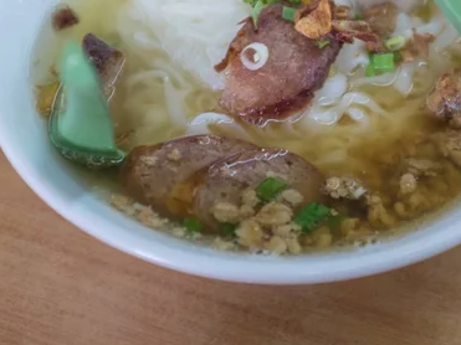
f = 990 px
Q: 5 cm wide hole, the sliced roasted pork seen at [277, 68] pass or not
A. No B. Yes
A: B
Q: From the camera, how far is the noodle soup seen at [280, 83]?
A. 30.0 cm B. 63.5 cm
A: A
